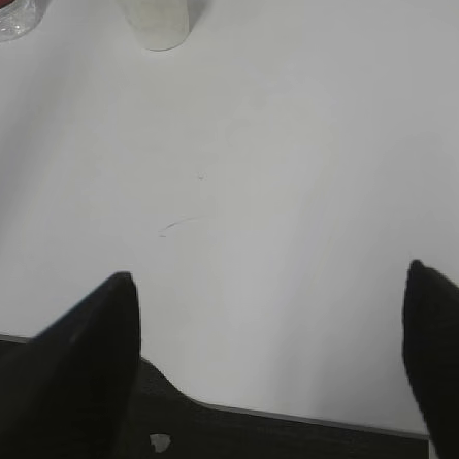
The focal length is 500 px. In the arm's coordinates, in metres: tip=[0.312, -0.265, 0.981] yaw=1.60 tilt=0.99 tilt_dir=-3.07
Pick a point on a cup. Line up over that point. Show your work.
Cup: at (152, 8)
Where the gripper would land: (293, 434)
Error right in the picture ≈ -0.108 m
Error up in the picture ≈ 0.336 m
Picture right, in the arm's axes = (cos(yaw), sin(yaw)) = (cos(1.60), sin(1.60)) = (-0.029, 1.000)
Picture up, in the arm's axes = (-sin(yaw), cos(yaw)) = (-1.000, -0.029)
Move = error right × picture right + error up × picture up = -0.108 × (-0.029, 1.000) + 0.336 × (-1.000, -0.029) = (-0.333, -0.118) m
Target = tip + move = (0.312, -0.265) + (-0.333, -0.118) = (-0.021, -0.383) m
Distance to move = √((-0.333)² + (-0.118)²) = 0.353 m
Lined up already (within 0.02 m)? 0.353 ≥ 0.02, so no
